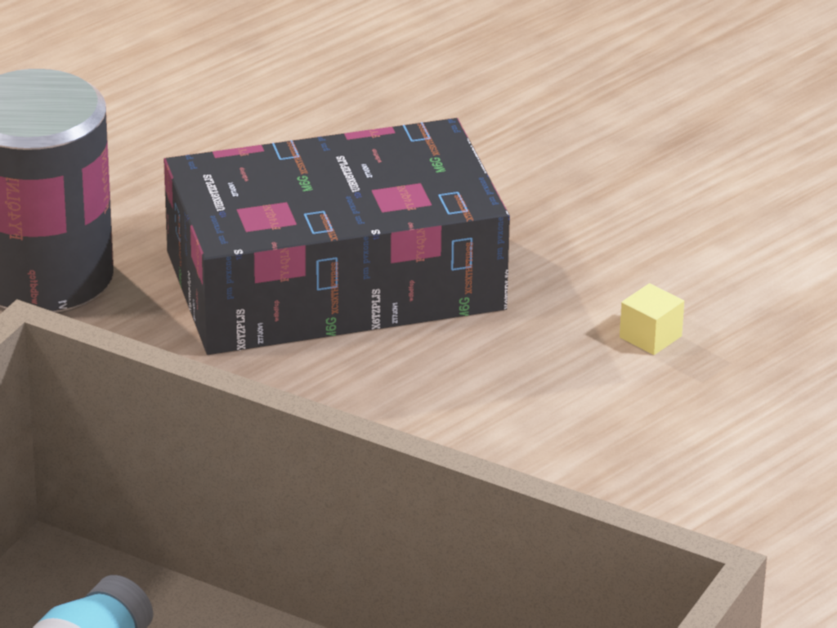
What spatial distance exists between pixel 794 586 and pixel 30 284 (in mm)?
433

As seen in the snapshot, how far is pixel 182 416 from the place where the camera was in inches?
61.53

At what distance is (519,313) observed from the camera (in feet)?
5.91

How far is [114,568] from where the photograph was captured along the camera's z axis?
5.320 ft

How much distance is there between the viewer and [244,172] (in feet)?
5.89

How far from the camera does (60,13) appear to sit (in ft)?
6.71

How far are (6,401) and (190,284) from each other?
214mm

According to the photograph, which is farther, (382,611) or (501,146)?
(501,146)

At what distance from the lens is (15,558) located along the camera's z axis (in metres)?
1.63

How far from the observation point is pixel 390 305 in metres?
1.78

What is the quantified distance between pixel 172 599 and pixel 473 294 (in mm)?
275

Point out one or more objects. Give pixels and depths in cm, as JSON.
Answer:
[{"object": "block", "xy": [651, 319], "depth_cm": 176.0}]

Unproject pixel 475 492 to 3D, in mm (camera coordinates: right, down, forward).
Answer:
(25, 78, 1497)

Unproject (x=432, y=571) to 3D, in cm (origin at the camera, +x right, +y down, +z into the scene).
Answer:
(0.6, 11.5, 153.5)

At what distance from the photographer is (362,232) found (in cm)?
175.1

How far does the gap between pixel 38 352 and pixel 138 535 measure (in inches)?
4.01

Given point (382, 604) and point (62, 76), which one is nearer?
point (382, 604)

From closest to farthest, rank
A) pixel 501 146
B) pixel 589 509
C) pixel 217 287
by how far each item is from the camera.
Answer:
pixel 589 509 → pixel 217 287 → pixel 501 146
